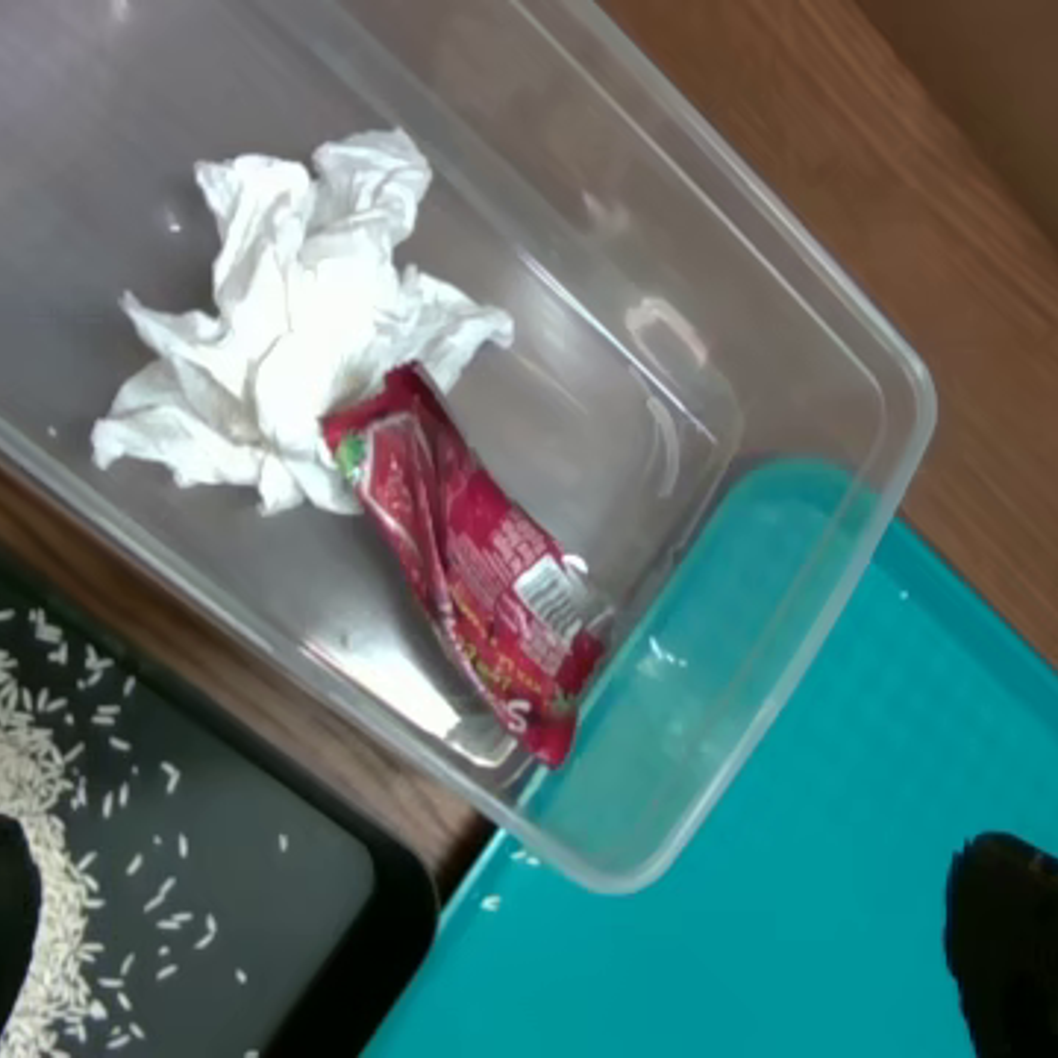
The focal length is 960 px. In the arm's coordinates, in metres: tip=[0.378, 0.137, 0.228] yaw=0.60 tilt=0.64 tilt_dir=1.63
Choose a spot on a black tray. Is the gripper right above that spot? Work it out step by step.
Black tray: pixel (321, 906)
Going straight down, the gripper lands at: (234, 688)
Gap right in the image ≈ 0.030 m
Gap up in the image ≈ -0.071 m
Image right, in the arm's axes = (cos(yaw), sin(yaw)) = (cos(0.60), sin(0.60)) = (0.825, 0.565)
Image up, in the arm's axes = (-sin(yaw), cos(yaw)) = (-0.565, 0.825)
Move = gap right * image right + gap up * image up = 0.030 * (0.825, 0.565) + (-0.071) * (-0.565, 0.825) = (0.065, -0.042) m
New position = tip + move = (0.378, 0.137) + (0.065, -0.042) = (0.443, 0.095) m
Distance to move = sqrt(0.065^2 + (-0.042)^2) = 0.077 m
Lined up (within 0.02 m)? 0.077 >= 0.02, so no
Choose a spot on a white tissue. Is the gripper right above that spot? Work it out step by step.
White tissue: pixel (327, 321)
Going straight down, the gripper lands at: (234, 688)
Gap right in the image ≈ 0.017 m
Gap up in the image ≈ 0.110 m
Image right, in the arm's axes = (cos(yaw), sin(yaw)) = (cos(0.60), sin(0.60)) = (0.825, 0.565)
Image up, in the arm's axes = (-sin(yaw), cos(yaw)) = (-0.565, 0.825)
Move = gap right * image right + gap up * image up = 0.017 * (0.825, 0.565) + 0.110 * (-0.565, 0.825) = (-0.048, 0.100) m
New position = tip + move = (0.378, 0.137) + (-0.048, 0.100) = (0.330, 0.237) m
Distance to move = sqrt((-0.048)^2 + 0.100^2) = 0.111 m
Lined up (within 0.02 m)? 0.111 >= 0.02, so no
